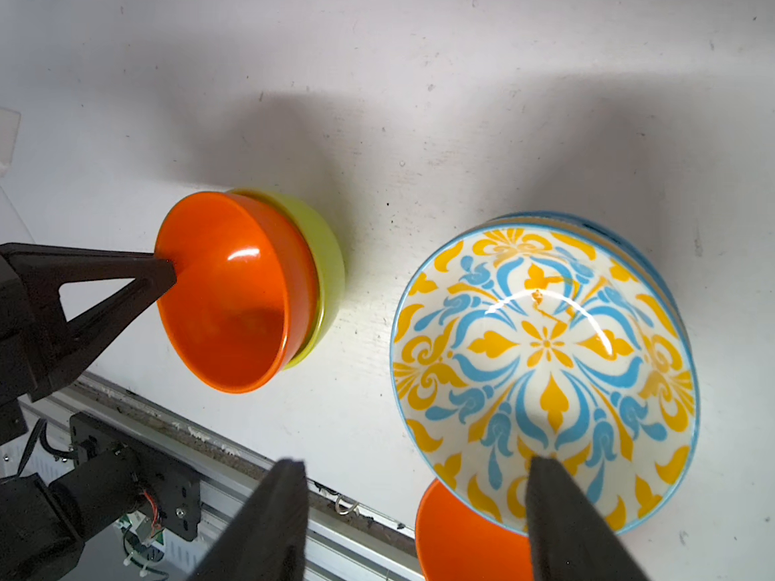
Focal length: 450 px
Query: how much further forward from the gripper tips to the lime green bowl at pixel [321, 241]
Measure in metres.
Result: 0.182 metres
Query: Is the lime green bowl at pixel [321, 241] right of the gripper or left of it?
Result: left
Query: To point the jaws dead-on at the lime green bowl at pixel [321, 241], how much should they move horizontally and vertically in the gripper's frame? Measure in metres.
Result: left: 0.059 metres, then down: 0.044 metres
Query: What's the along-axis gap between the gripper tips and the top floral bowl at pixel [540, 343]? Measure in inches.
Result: 4.3 inches
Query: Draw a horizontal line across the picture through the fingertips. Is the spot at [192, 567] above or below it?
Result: below
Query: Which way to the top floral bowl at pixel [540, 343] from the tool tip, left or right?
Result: right
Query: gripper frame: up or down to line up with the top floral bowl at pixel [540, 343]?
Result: down
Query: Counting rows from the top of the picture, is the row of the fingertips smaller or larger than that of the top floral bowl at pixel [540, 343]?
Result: larger
